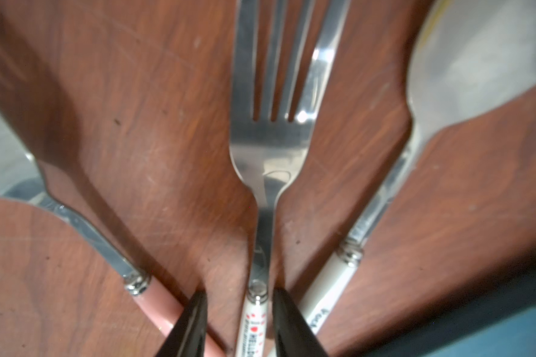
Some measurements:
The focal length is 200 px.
[request] which way does the spoon at column 446, row 74 need to move to get to the fork at column 270, row 146? left or right?
(A) left
(B) right
[reply] A
[request] Looking from the spoon at column 446, row 74 in the image, is the fork at column 270, row 146 up or down?
(A) up
(B) down
[reply] B
